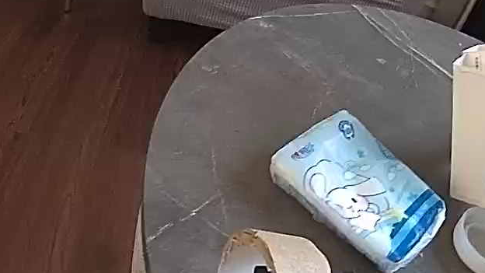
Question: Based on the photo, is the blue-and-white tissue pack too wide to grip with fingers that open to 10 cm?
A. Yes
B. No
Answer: B. No

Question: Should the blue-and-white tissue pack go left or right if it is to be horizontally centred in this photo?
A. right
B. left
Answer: B. left

